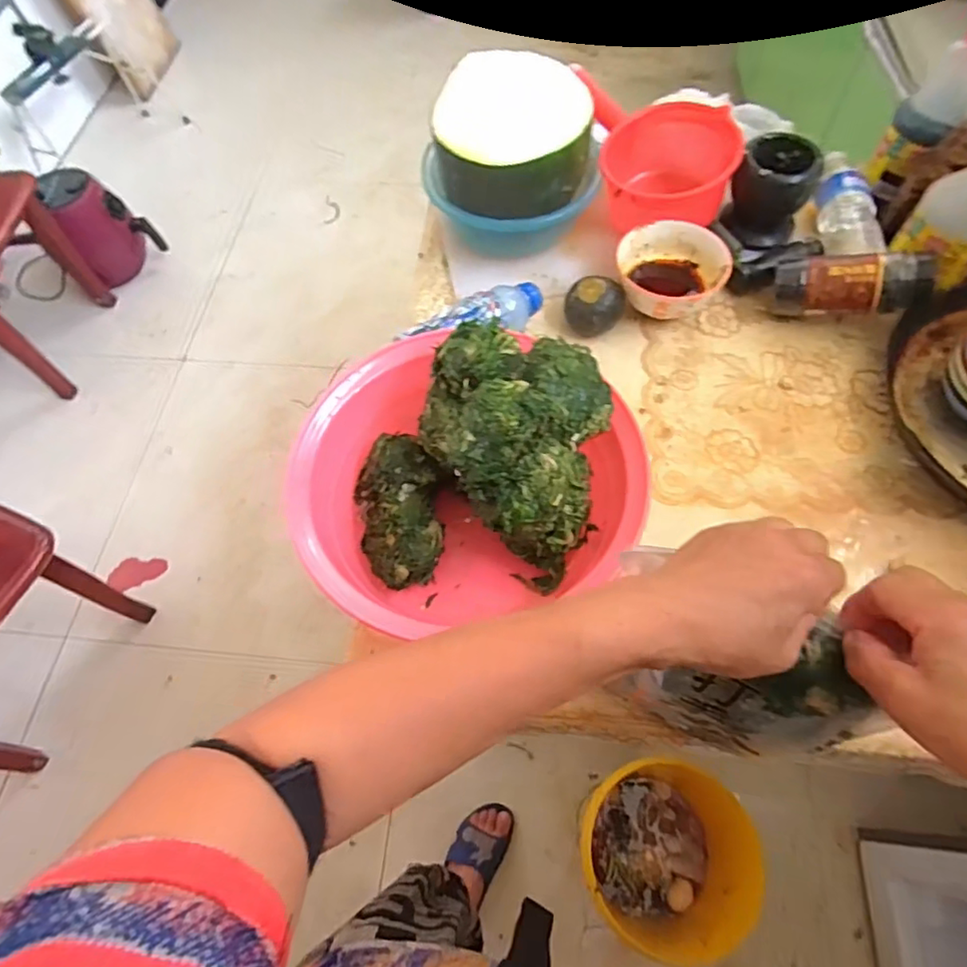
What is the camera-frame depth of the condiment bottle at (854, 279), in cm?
69.1
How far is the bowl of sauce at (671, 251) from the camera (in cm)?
72.6
